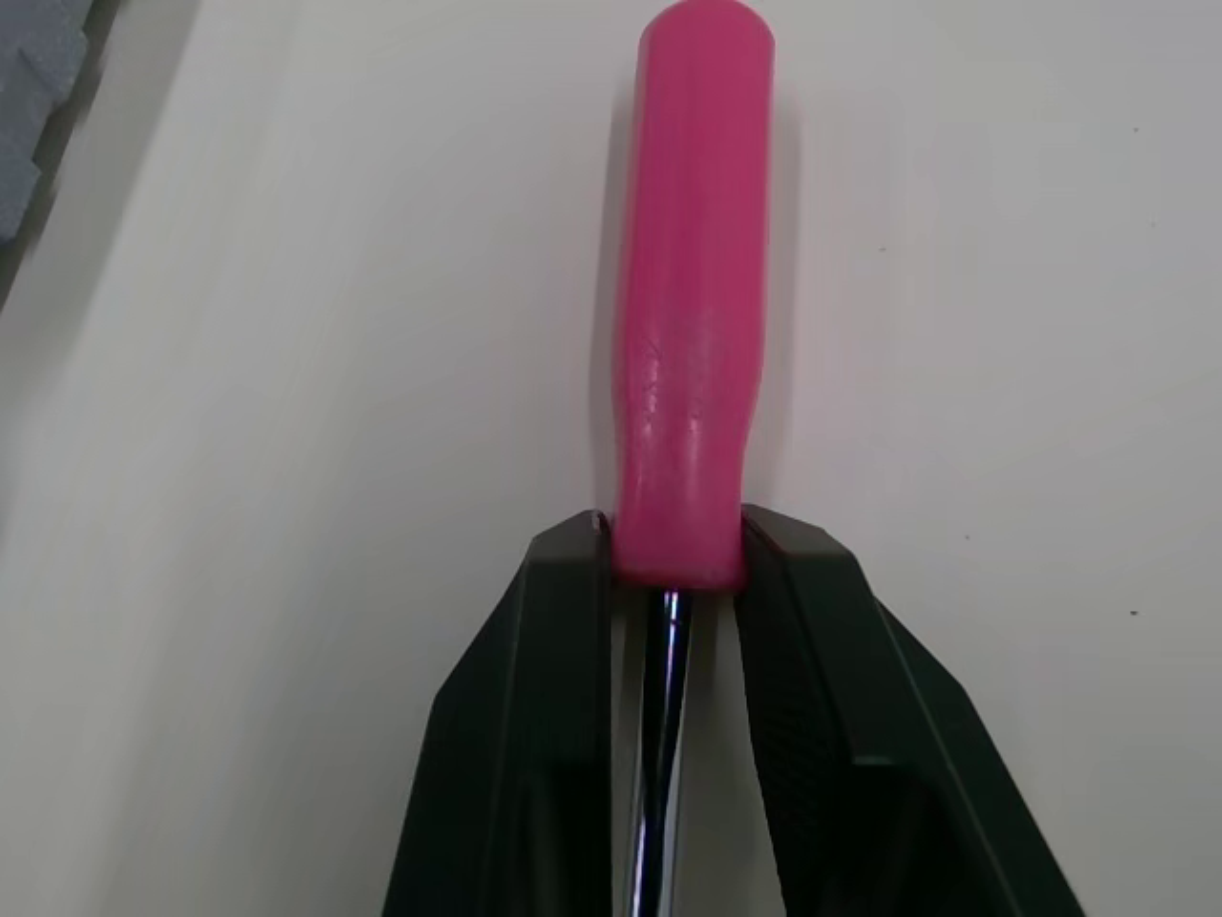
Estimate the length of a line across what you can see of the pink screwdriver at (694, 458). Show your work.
Physical size: about 1.5 cm
Edges: (621, 454), (743, 461)
Size in the image = sqrt((743 - 621)^2 + (461 - 454)^2) = 122 px
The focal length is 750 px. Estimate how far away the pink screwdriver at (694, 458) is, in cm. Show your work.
Distance from the camera = focal length * physical size / size in the image = 750 * 1.5 / 122 = 9.2 cm
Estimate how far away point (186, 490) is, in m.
0.106
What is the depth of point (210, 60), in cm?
13.1
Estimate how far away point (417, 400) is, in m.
0.108
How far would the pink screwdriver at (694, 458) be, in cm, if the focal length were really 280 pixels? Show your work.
Distance from the camera = focal length * physical size / size in the image = 280 * 1.5 / 122 = 3.4 cm
